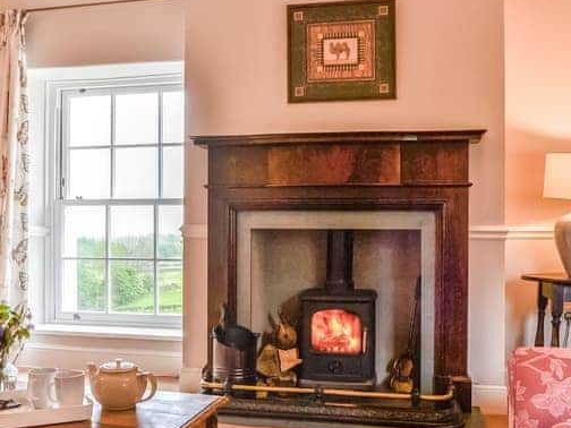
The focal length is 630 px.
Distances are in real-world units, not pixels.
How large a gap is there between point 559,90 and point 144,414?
300cm

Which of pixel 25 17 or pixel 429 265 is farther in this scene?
pixel 25 17

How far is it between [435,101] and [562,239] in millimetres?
938

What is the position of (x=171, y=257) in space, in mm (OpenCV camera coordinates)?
(-738, 283, 4087)

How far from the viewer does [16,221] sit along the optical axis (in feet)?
12.8

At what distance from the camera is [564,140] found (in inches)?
143

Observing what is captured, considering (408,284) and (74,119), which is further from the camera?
(74,119)

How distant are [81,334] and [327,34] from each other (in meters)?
2.40

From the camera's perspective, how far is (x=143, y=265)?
13.6ft

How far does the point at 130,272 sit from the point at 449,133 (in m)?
2.25

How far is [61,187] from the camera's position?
14.0ft

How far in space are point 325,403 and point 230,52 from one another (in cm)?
193

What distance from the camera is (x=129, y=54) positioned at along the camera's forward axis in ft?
12.8

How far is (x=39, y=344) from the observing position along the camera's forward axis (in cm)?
411

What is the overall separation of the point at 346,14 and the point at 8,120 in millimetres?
2164

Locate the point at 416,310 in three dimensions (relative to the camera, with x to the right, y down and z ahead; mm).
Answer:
(678, 502, 3302)

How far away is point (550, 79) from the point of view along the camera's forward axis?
365 centimetres

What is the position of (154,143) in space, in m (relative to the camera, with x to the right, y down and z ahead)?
(-0.86, -0.46, 4.11)

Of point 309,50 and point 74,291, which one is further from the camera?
point 74,291

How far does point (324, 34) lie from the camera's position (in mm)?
3396

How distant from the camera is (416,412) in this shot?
302 centimetres
